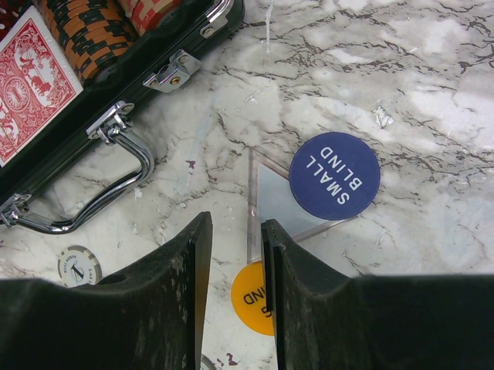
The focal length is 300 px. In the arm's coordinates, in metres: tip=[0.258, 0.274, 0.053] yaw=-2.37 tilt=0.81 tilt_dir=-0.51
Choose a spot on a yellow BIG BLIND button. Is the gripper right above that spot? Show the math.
Yellow BIG BLIND button: at (248, 288)
Spot straight below the gripper: (257, 212)
Offset right in the picture ~ -0.007 m
Offset up in the picture ~ -0.049 m
Picture right, in the arm's axes = (cos(yaw), sin(yaw)) = (cos(-2.37), sin(-2.37)) = (-0.717, -0.697)
Picture up, in the arm's axes = (-sin(yaw), cos(yaw)) = (0.697, -0.717)
Move = offset right * picture right + offset up * picture up = -0.007 * (-0.717, -0.697) + (-0.049) * (0.697, -0.717) = (-0.029, 0.040) m
Target = tip + move = (0.258, 0.274) + (-0.029, 0.040) = (0.229, 0.314) m
Distance to move = sqrt((-0.029)**2 + 0.040**2) = 0.049 m
Lined up (within 0.02 m)? 0.049 >= 0.02, so no
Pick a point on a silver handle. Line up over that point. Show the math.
Silver handle: at (112, 127)
Spot straight below the gripper: (257, 212)
Offset right in the picture ~ -0.075 m
Offset up in the picture ~ 0.052 m
Picture right, in the arm's axes = (cos(yaw), sin(yaw)) = (cos(-2.37), sin(-2.37)) = (-0.717, -0.697)
Picture up, in the arm's axes = (-sin(yaw), cos(yaw)) = (0.697, -0.717)
Move = offset right * picture right + offset up * picture up = -0.075 * (-0.717, -0.697) + 0.052 * (0.697, -0.717) = (0.090, 0.015) m
Target = tip + move = (0.258, 0.274) + (0.090, 0.015) = (0.348, 0.289) m
Distance to move = sqrt(0.090**2 + 0.015**2) = 0.091 m
Lined up to begin with (within 0.02 m)? 0.091 >= 0.02, so no
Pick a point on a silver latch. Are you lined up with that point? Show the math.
Silver latch: at (174, 75)
Spot straight below the gripper: (257, 212)
Offset right in the picture ~ -0.034 m
Offset up in the picture ~ 0.077 m
Picture right, in the arm's axes = (cos(yaw), sin(yaw)) = (cos(-2.37), sin(-2.37)) = (-0.717, -0.697)
Picture up, in the arm's axes = (-sin(yaw), cos(yaw)) = (0.697, -0.717)
Move = offset right * picture right + offset up * picture up = -0.034 * (-0.717, -0.697) + 0.077 * (0.697, -0.717) = (0.078, -0.032) m
Target = tip + move = (0.258, 0.274) + (0.078, -0.032) = (0.336, 0.242) m
Distance to move = sqrt(0.078**2 + (-0.032)**2) = 0.084 m
Lined up (within 0.02 m)? 0.084 >= 0.02, so no
